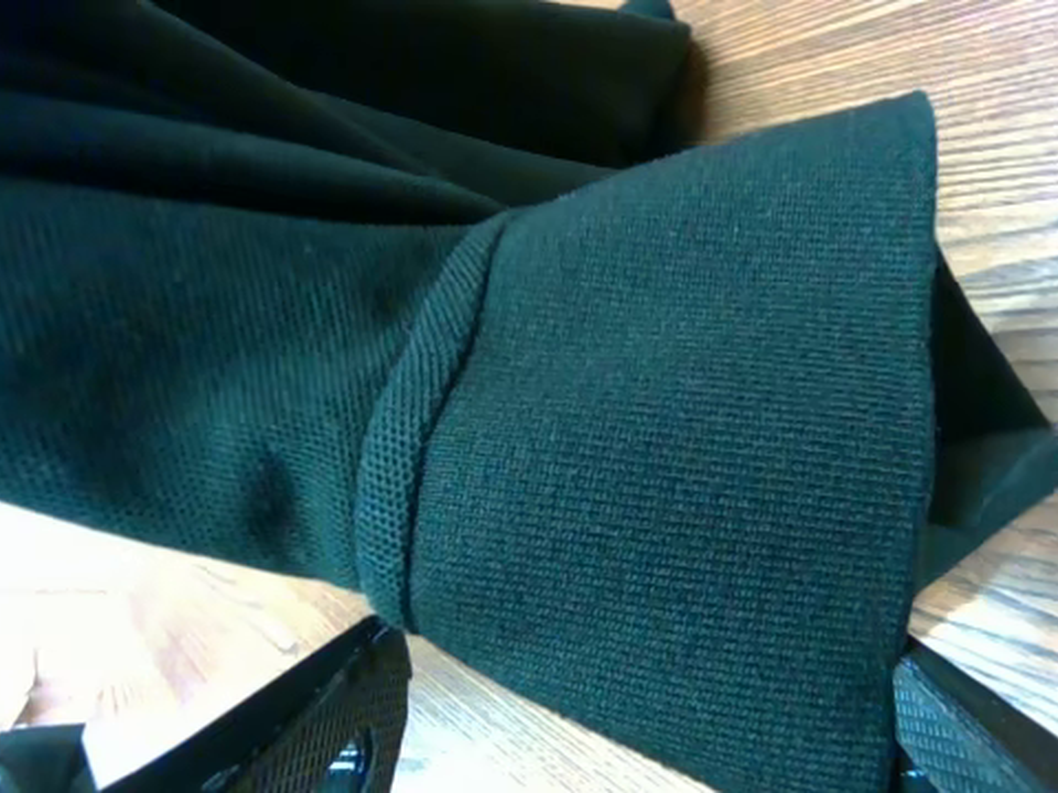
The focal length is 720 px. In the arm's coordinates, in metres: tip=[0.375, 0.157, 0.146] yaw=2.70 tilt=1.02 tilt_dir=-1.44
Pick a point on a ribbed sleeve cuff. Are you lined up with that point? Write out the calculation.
Ribbed sleeve cuff: pixel (675, 441)
Spot straight below the gripper: (622, 655)
Error right in the image ≈ 0.015 m
Error up in the image ≈ 0.025 m
Image right, in the arm's axes = (cos(yaw), sin(yaw)) = (cos(2.70), sin(2.70)) = (-0.904, 0.427)
Image up, in the arm's axes = (-sin(yaw), cos(yaw)) = (-0.427, -0.904)
Move = error right · image right + error up · image up = 0.015 · (-0.904, 0.427) + 0.025 · (-0.427, -0.904) = (-0.024, -0.016) m
New position = tip + move = (0.375, 0.157) + (-0.024, -0.016) = (0.351, 0.141) m
Length of the move = √((-0.024)² + (-0.016)²) = 0.029 m
Lined up (within 0.02 m)? 0.029 ≥ 0.02, so no
